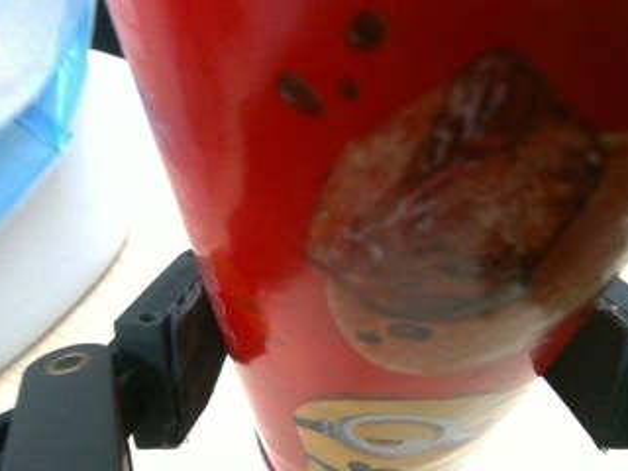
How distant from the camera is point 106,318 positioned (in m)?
0.240

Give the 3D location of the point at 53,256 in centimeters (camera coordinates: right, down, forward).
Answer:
(-12.7, 1.0, 21.4)

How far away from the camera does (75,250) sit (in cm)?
22.8

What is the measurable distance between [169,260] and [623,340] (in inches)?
9.89

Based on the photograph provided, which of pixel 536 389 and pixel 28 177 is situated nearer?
pixel 28 177

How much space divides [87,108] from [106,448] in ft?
0.646

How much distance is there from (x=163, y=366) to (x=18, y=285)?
171mm

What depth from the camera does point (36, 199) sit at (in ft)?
0.622

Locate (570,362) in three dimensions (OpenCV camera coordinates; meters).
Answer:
(0.048, 0.024, 0.078)

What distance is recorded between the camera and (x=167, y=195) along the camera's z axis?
1.055 feet

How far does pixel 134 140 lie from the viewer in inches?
14.74

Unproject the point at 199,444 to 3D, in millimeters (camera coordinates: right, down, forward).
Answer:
(-51, 93, 193)

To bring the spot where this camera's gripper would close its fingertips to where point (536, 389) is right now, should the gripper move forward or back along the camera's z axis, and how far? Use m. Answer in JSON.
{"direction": "forward", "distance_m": 0.107}

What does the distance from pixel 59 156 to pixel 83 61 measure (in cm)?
4.1

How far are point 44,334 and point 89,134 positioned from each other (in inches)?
4.24

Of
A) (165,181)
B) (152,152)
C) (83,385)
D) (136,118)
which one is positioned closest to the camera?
(83,385)

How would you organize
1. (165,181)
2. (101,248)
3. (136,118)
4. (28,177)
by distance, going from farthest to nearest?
1. (136,118)
2. (165,181)
3. (101,248)
4. (28,177)

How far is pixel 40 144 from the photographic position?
0.175 m

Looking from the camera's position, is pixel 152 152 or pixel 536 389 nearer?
pixel 536 389

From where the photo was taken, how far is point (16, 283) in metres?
0.199

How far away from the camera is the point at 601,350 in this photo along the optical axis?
0.228 ft

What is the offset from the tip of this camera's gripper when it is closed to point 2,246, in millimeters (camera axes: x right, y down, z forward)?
(-144, -2, 71)

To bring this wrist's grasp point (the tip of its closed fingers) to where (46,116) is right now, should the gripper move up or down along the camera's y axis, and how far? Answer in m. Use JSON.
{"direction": "up", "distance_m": 0.054}

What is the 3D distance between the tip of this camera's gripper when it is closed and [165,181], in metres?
0.261

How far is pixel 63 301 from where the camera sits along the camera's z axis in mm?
233

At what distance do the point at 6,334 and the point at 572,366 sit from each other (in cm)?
23.3

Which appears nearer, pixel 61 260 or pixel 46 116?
pixel 46 116
